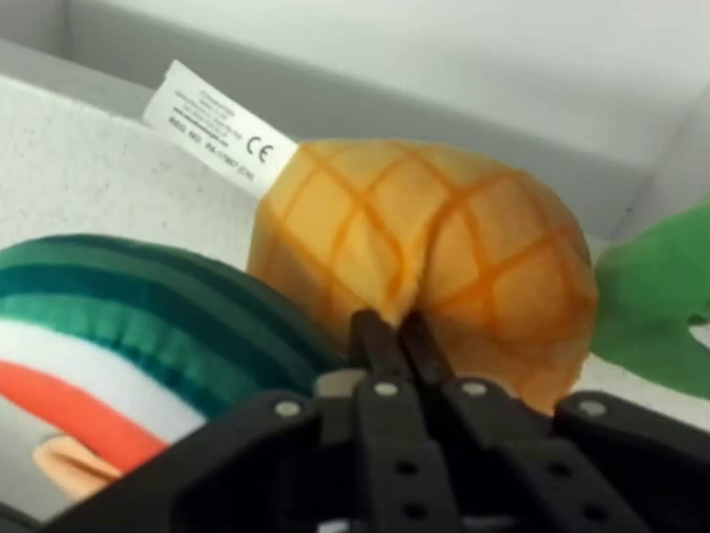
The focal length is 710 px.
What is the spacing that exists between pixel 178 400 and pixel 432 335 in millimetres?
61

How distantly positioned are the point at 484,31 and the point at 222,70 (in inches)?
6.16

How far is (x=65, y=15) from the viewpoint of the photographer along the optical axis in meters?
0.435

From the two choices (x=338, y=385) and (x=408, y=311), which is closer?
(x=338, y=385)

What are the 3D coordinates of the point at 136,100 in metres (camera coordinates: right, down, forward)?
(-0.092, -0.070, 0.290)

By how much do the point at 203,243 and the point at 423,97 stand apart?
0.565 ft

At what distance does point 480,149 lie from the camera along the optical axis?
0.425m

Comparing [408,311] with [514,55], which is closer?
[408,311]

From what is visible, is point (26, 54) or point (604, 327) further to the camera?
point (26, 54)

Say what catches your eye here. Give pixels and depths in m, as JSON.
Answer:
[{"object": "pineapple plush", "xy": [504, 240], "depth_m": 0.170}, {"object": "watermelon slice plush", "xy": [136, 327], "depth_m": 0.142}]

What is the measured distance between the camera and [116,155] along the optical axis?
0.958 feet

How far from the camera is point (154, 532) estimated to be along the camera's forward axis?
3.51 inches

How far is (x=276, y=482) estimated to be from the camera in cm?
11.7

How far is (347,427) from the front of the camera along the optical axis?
12.4cm

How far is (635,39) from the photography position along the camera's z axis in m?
0.372

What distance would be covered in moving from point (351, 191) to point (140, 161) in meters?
0.147

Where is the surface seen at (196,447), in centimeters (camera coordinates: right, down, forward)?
(-2.4, 2.8, 10.7)

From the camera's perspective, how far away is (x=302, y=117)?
43.9 cm
